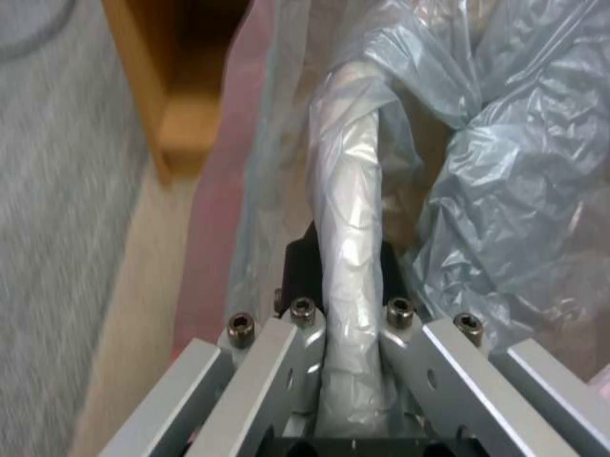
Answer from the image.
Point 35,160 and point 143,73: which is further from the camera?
point 35,160
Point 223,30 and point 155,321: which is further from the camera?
point 223,30
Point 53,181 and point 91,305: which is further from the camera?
point 53,181
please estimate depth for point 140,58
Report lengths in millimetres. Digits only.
371
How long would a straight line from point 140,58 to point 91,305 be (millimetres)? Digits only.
242
